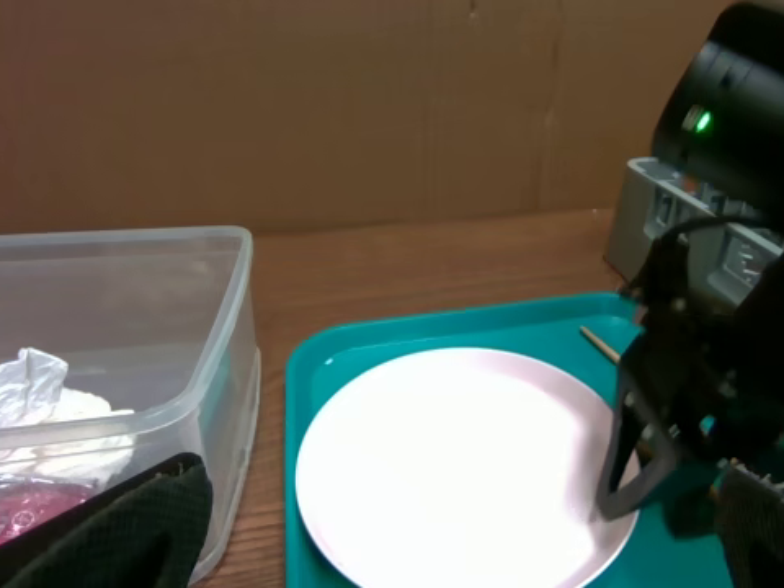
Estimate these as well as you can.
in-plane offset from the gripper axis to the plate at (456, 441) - Left 0.006 m, down 0.149 m.
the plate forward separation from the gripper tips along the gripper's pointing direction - 0.179 m.
